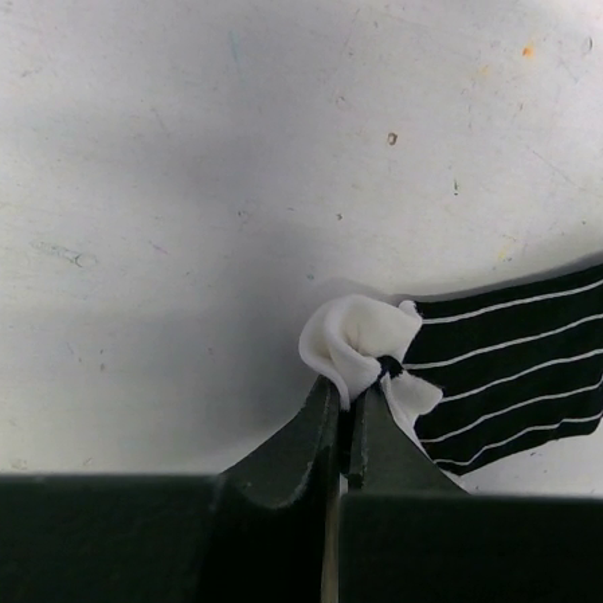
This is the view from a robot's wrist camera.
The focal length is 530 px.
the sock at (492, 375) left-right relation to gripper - Right.
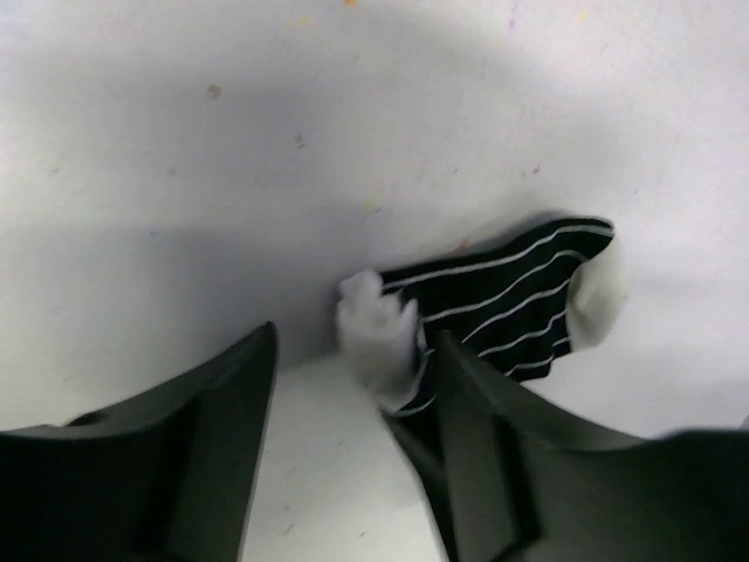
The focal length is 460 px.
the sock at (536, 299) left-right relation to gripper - Right.
